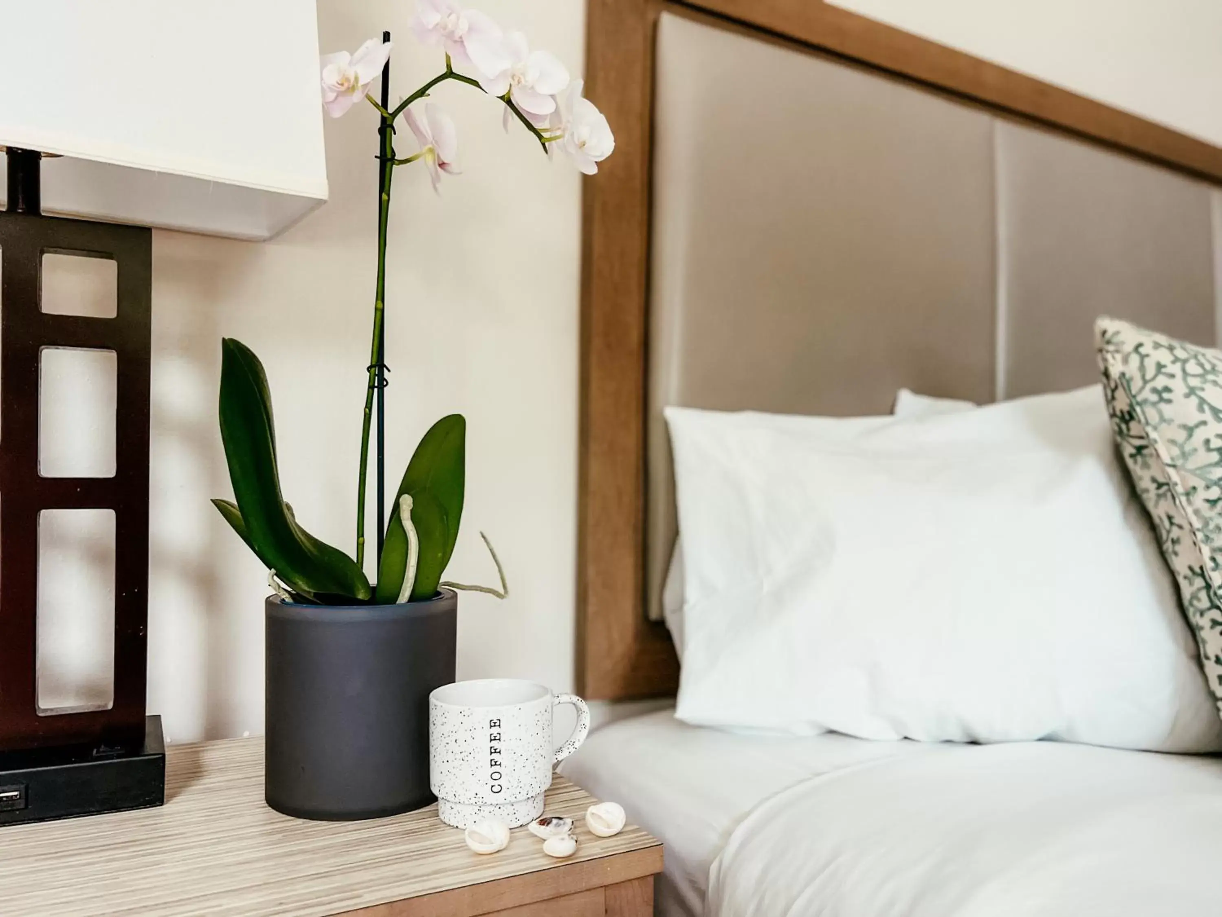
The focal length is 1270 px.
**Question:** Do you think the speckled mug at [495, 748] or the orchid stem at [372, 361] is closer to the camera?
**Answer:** The speckled mug.

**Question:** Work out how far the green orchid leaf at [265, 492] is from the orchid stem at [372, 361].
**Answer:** 159 millimetres.

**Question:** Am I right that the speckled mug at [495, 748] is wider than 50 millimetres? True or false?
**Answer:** True.

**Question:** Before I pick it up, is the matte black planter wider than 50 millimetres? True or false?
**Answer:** True.

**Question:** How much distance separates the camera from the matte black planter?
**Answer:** 854 millimetres.

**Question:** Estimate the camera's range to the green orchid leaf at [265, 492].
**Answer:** 860 millimetres.

